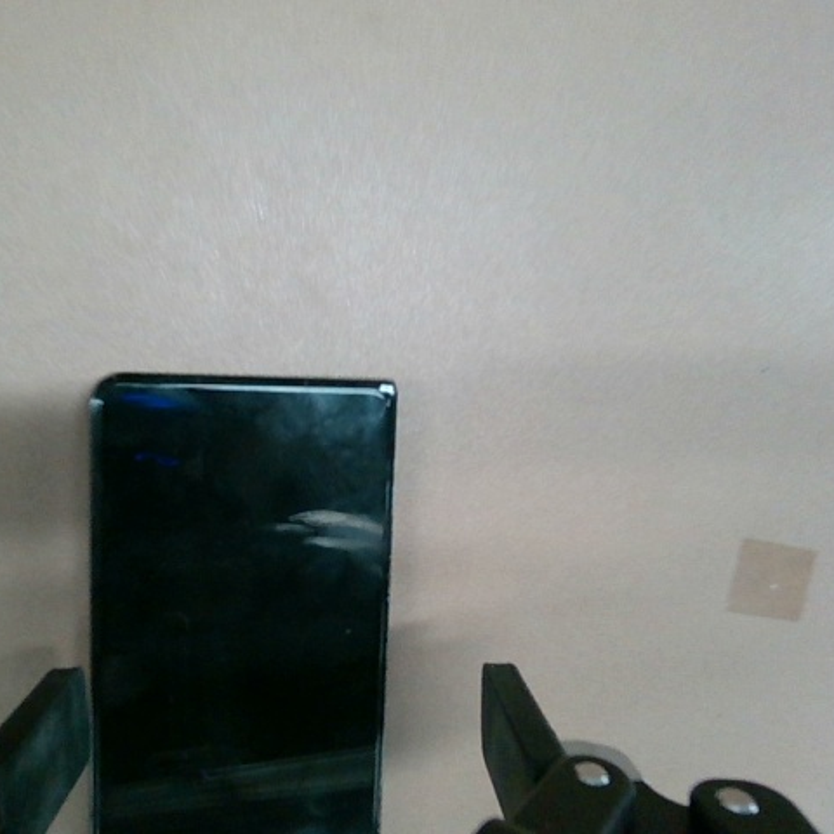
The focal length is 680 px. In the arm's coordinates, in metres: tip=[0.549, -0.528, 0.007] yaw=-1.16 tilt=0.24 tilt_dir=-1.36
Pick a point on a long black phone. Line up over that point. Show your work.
Long black phone: pixel (242, 600)
Where the gripper would land: (288, 679)
Offset right in the image ≈ -0.010 m
Offset up in the image ≈ 0.022 m
Image right, in the arm's axes = (cos(yaw), sin(yaw)) = (cos(-1.16), sin(-1.16)) = (0.399, -0.917)
Image up, in the arm's axes = (-sin(yaw), cos(yaw)) = (0.917, 0.399)
Move = offset right × image right + offset up × image up = -0.010 × (0.399, -0.917) + 0.022 × (0.917, 0.399) = (0.016, 0.018) m
New position = tip + move = (0.549, -0.528) + (0.016, 0.018) = (0.565, -0.510) m
Distance to move = √(0.016² + 0.018²) = 0.024 m
Lined up already (within 0.02 m)? 0.024 ≥ 0.02, so no
